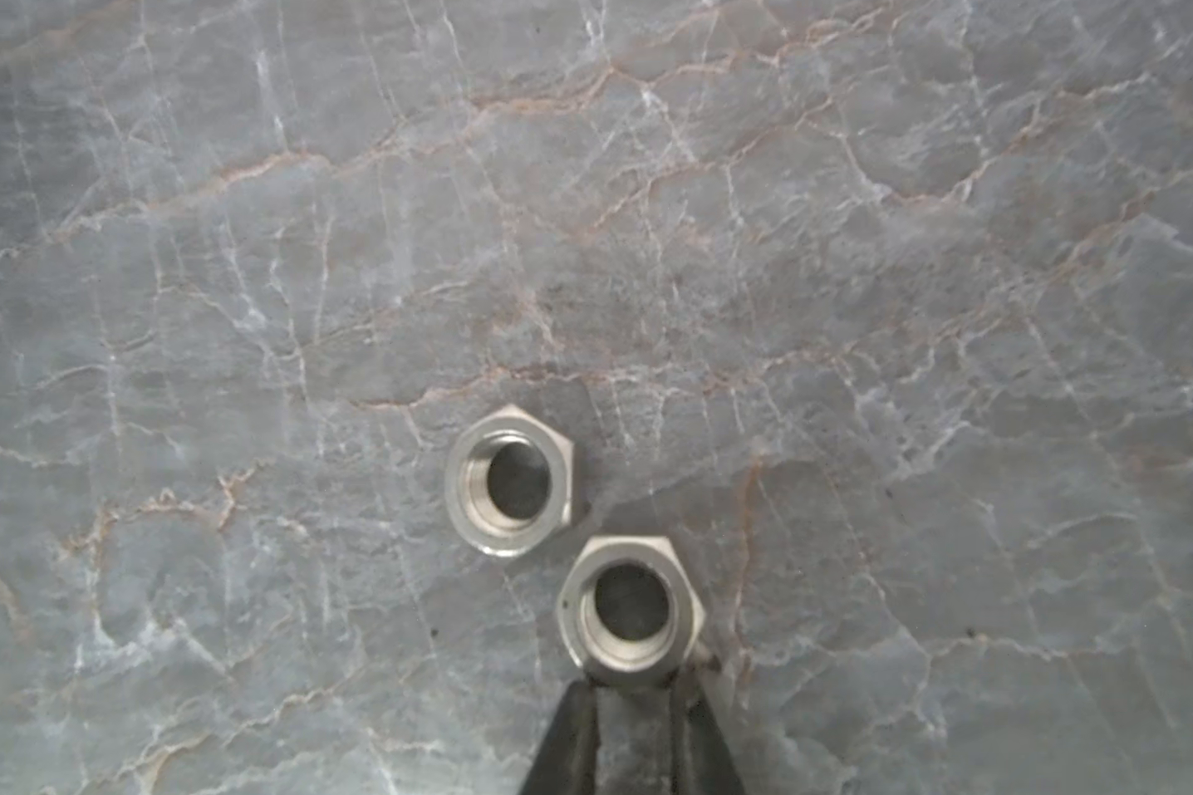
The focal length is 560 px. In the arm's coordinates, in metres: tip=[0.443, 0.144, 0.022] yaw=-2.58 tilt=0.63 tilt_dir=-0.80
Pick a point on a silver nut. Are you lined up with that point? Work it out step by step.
Silver nut: pixel (512, 459)
Where the gripper would land if lowered vertically: (632, 701)
Gap right in the picture ≈ -0.025 m
Gap up in the picture ≈ 0.042 m
Picture right, in the arm's axes = (cos(yaw), sin(yaw)) = (cos(-2.58), sin(-2.58)) = (-0.846, -0.533)
Picture up, in the arm's axes = (-sin(yaw), cos(yaw)) = (0.533, -0.846)
Move = gap right · picture right + gap up · picture up = -0.025 · (-0.846, -0.533) + 0.042 · (0.533, -0.846) = (0.044, -0.022) m
Goal = tip + move = (0.443, 0.144) + (0.044, -0.022) = (0.487, 0.122) m
Length of the move = √(0.044² + (-0.022)²) = 0.049 m
Lined up (within 0.02 m)? 0.049 ≥ 0.02, so no
